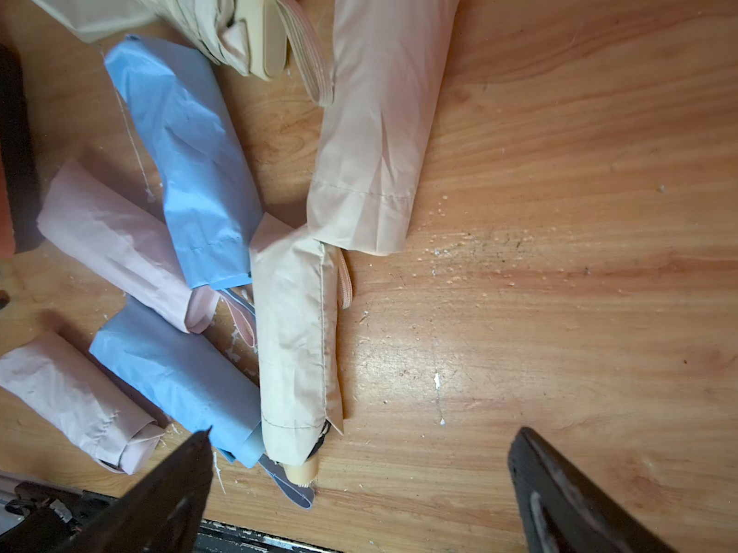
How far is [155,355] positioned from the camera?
0.846 ft

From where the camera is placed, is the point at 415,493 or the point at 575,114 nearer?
the point at 575,114

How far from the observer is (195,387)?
25.5 cm

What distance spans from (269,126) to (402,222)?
130 millimetres

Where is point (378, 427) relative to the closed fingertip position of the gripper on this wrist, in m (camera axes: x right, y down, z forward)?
(0.009, 0.073, 0.174)

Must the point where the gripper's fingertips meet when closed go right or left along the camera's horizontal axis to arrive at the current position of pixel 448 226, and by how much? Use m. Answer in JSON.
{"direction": "right", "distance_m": 0.056}

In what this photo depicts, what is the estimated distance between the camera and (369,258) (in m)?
0.238

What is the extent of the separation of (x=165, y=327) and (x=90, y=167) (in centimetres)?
17.1

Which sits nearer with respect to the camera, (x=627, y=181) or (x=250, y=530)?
(x=627, y=181)

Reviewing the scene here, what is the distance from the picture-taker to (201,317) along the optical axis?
282 mm

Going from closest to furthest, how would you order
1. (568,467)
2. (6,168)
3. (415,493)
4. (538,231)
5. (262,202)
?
(568,467)
(538,231)
(262,202)
(415,493)
(6,168)

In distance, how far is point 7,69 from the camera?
0.282 meters

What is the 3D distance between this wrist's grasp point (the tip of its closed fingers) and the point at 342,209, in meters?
0.124

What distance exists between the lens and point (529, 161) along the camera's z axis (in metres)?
0.195

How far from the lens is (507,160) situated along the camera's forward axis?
198 mm

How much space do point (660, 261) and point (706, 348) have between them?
0.188 ft

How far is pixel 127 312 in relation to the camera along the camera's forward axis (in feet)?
0.881

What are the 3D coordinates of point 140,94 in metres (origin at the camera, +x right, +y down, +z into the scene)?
(-0.154, -0.115, 0.204)

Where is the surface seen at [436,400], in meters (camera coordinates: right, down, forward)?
(0.053, 0.092, 0.250)

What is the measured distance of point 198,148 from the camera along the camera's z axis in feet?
0.688

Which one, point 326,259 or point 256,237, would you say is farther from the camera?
point 256,237

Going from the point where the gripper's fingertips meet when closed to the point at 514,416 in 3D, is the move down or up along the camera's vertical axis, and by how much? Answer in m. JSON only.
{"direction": "down", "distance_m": 0.049}

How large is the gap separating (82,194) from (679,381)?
0.460 meters

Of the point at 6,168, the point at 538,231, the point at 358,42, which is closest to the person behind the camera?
the point at 358,42

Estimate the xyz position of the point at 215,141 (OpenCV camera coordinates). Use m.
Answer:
(-0.109, -0.089, 0.215)

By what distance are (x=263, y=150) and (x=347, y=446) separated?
249 millimetres

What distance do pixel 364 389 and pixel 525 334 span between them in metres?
0.133
